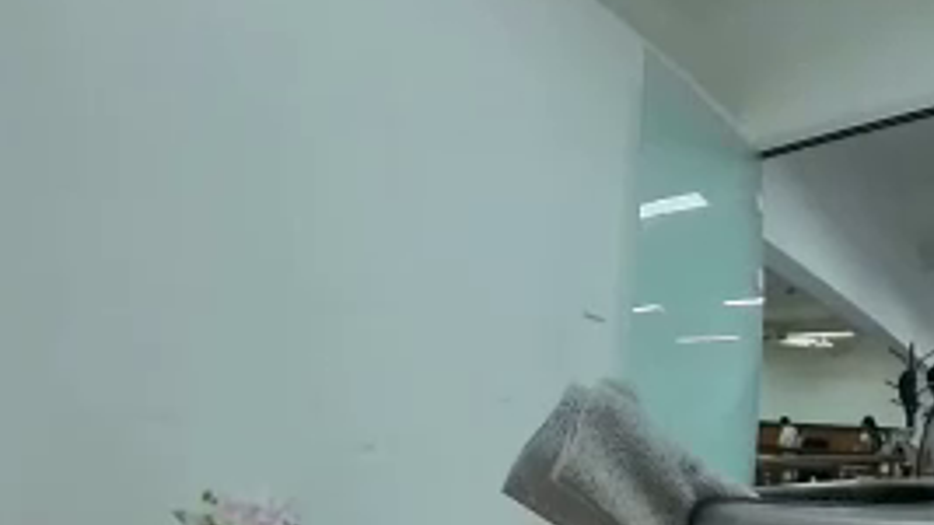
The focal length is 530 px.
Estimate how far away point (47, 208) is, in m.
0.750
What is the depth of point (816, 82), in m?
2.280
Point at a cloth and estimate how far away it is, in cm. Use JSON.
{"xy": [613, 460], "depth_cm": 16.1}
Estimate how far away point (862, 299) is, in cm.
340.5
